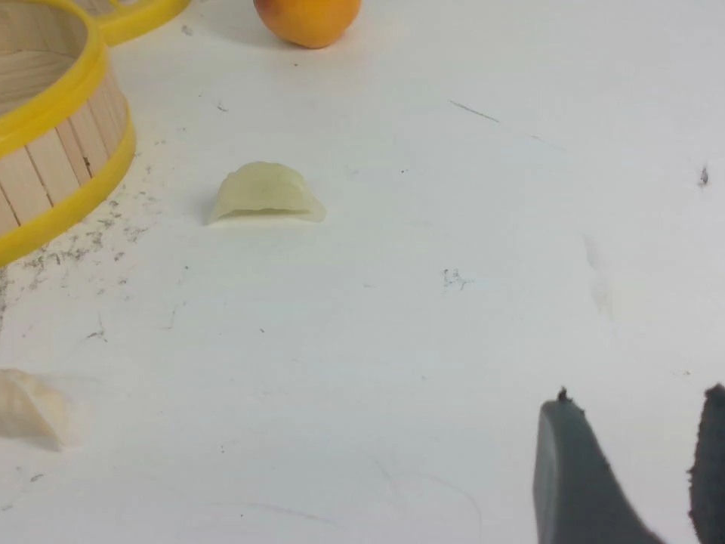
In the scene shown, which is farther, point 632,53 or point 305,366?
point 632,53

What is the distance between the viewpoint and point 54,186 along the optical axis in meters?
0.351

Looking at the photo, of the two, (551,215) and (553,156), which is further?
(553,156)

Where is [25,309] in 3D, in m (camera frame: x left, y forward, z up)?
(0.157, 0.322, -0.017)

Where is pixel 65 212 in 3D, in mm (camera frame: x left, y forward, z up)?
(155, 361, 31)

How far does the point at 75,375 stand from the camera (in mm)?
290

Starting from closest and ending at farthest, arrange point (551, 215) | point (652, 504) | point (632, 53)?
point (652, 504), point (551, 215), point (632, 53)

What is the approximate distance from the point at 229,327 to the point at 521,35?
0.326m

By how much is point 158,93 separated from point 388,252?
23.2cm

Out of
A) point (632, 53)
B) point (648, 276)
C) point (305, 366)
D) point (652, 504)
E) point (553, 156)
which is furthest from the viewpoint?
point (632, 53)

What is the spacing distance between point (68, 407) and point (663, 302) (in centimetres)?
25.4

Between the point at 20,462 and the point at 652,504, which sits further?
the point at 20,462

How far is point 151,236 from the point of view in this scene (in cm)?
35.6

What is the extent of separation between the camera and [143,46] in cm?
52.6

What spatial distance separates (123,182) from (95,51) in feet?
0.232

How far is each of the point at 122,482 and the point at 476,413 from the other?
5.27 inches

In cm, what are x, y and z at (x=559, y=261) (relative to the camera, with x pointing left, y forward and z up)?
(-9.3, 32.1, 0.5)

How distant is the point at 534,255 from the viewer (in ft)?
1.066

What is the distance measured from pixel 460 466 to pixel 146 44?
0.425 meters

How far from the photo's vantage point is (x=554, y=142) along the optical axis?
0.394 meters

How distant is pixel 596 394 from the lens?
264mm

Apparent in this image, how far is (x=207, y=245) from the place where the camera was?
347 mm

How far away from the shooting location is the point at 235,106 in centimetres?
45.0
